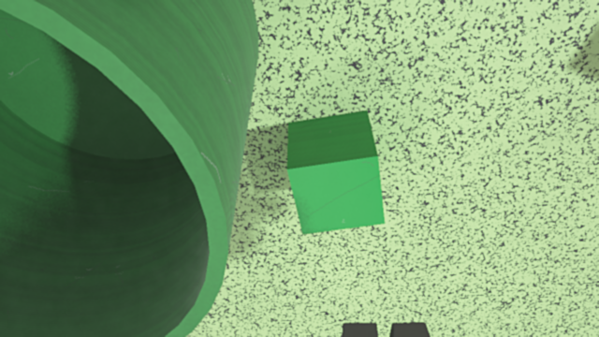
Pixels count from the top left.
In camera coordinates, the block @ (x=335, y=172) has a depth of 13.7cm.
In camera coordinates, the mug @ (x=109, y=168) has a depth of 15.5cm.
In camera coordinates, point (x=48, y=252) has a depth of 12.4cm.
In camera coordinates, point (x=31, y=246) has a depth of 12.4cm.
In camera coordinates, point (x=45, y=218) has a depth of 13.2cm.
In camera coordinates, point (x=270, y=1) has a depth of 13.4cm.
